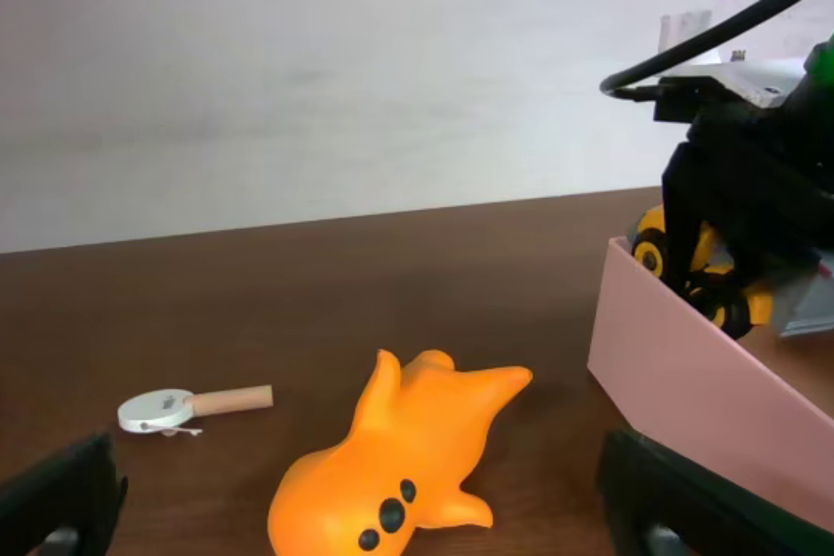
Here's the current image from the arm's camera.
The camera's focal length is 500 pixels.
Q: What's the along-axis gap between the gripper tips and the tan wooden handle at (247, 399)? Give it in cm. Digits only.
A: 19.9
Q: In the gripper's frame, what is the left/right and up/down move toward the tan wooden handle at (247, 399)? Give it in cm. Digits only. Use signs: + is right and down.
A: (-7.9, 15.1)
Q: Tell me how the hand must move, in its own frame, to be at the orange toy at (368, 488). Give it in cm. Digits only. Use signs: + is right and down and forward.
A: (0.2, 10.2, 8.2)
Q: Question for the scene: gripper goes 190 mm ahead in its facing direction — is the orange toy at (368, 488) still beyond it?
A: no
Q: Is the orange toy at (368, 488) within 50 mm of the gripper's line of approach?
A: no
